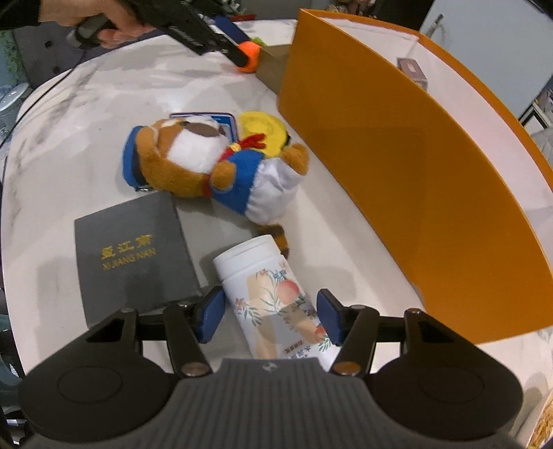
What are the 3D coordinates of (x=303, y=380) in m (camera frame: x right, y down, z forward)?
(0.007, 0.032, 0.050)

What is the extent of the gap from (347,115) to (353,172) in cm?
4.8

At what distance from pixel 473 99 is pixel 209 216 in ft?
1.117

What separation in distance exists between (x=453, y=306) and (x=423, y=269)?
0.131 feet

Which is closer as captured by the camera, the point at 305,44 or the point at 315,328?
the point at 315,328

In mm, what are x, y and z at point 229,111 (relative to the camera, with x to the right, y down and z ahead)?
(-45, -127, 246)

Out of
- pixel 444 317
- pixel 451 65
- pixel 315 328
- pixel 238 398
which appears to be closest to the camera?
pixel 238 398

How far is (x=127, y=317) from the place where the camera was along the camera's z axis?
76mm

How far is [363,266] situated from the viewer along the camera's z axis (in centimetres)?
19.4

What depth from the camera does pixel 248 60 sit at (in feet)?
0.808

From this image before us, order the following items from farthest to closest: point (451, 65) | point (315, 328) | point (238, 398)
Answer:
point (451, 65)
point (315, 328)
point (238, 398)

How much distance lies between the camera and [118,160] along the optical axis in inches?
7.91

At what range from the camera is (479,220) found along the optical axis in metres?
0.118

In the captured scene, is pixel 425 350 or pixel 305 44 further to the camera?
pixel 305 44

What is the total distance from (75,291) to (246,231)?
0.141 meters

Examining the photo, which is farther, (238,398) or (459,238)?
(459,238)

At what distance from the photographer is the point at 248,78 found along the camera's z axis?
0.279 meters

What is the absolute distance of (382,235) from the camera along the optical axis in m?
0.203

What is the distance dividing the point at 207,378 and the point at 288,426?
2.2 centimetres

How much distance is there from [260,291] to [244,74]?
0.916ft

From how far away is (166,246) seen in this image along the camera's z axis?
14.0 cm

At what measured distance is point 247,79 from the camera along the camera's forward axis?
0.278 meters

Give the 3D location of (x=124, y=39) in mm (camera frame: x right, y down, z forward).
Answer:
(-154, -204, 180)
